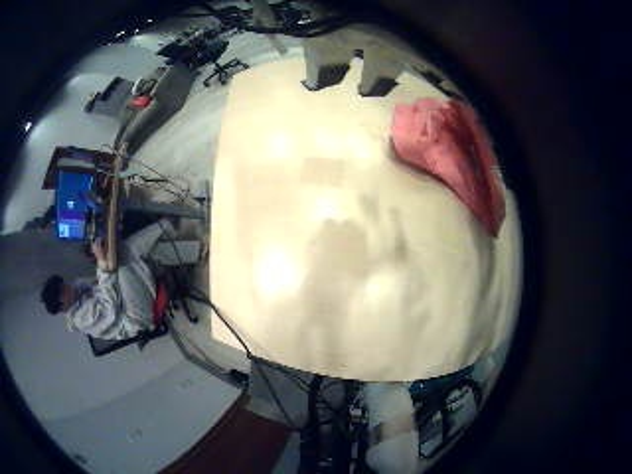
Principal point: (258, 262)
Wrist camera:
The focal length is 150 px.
1. I need to know: is the spot at pixel x=184, y=202 nearer the camera than the spot at pixel x=332, y=332 is?
A) Yes
B) No
B)
2. I need to know: is the spot at pixel x=299, y=395 nearer the camera than the spot at pixel x=237, y=368 is?
A) No
B) Yes
B)
3. I need to know: is the spot at pixel x=368, y=328 nearer the camera than the spot at pixel x=241, y=222 is?
A) Yes
B) No
A)
4. Give me the range from the camera to the spot at pixel x=283, y=222.
A) 48.1cm
B) 23.2cm
B)
